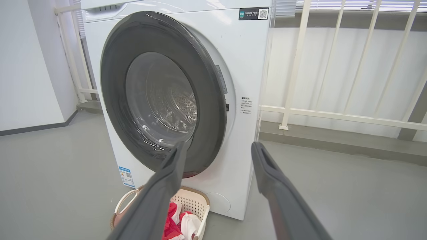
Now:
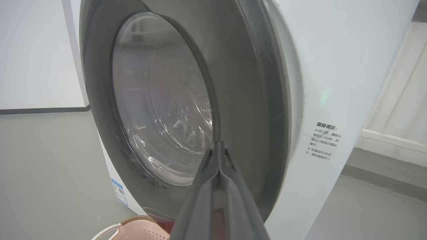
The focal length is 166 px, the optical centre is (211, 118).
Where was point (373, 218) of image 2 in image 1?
[313, 174]
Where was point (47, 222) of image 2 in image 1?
[64, 212]
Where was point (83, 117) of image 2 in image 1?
[65, 130]
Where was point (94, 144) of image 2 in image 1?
[86, 153]
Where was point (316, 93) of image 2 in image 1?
[239, 84]
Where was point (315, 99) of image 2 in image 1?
[239, 87]
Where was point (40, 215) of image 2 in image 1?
[56, 208]
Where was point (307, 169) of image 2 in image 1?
[242, 120]
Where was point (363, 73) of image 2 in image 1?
[252, 75]
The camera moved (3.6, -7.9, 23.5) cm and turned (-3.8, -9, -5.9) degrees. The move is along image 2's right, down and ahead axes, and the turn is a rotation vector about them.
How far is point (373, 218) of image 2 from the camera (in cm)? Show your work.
Match in image 1: (313, 174)
Lens distortion: too large to triangulate
Depth by eye ~ 64.3 cm
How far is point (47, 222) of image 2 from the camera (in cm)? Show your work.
Match in image 1: (64, 212)
Lens distortion: too large to triangulate
Depth by eye ~ 54.1 cm
